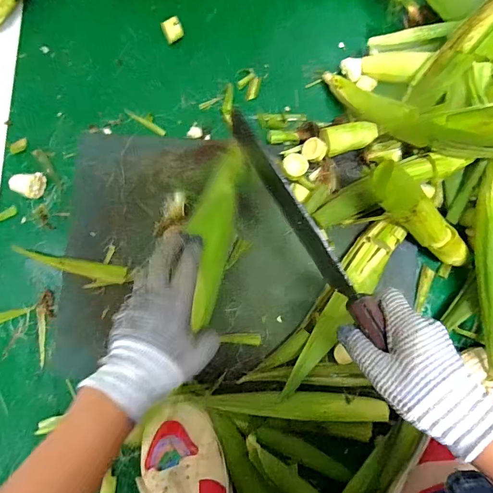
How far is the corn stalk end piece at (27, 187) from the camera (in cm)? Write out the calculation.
Edge pixels: (8, 185), (46, 185)
True size ≈ 4.9 cm
Size in pixels = 46 - 8 = 38 px
Focal length ≈ 360 px
Depth = focal length × true size / size in pixels = 360 × 4.9 / 38 = 46.4 cm
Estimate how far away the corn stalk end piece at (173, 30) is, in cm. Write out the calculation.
Edge pixels: (167, 19), (178, 41)
True size ≈ 3.2 cm
Size in pixels = √((178 - 167)² + (41 - 19)²) = 25 px
Depth = focal length × true size / size in pixels = 360 × 3.2 / 25 = 46.1 cm
